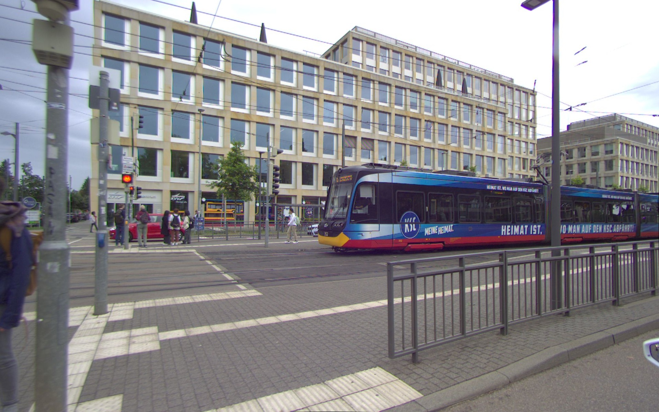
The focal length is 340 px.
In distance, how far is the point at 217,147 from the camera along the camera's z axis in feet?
112

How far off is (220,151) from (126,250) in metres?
22.5

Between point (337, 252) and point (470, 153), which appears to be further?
point (470, 153)

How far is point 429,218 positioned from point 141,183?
27320 mm

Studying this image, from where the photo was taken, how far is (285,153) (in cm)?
3774

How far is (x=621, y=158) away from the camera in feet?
259

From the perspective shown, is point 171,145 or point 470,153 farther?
point 470,153

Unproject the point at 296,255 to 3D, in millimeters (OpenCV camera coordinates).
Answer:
(-1309, 1640, 12341)

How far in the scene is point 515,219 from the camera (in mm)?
17066

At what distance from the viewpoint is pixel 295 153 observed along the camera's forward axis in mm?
38310

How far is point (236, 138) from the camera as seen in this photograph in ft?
94.5

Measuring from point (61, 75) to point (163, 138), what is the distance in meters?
33.3

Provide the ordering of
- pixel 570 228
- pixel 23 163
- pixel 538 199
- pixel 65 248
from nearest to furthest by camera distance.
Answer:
1. pixel 65 248
2. pixel 538 199
3. pixel 570 228
4. pixel 23 163

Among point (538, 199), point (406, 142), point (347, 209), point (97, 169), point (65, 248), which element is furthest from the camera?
point (406, 142)

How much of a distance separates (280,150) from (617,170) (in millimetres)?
82130

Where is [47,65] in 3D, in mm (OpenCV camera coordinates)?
(-1707, -828, 2029)

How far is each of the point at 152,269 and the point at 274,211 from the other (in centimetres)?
2859

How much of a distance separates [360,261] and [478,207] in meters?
7.84

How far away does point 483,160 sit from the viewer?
54.6 m

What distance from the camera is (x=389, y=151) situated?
45.2m

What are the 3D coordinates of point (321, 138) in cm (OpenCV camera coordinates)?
(-125, -796, 4012)

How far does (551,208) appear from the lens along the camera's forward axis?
4.88m

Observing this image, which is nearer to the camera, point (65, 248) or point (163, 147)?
point (65, 248)
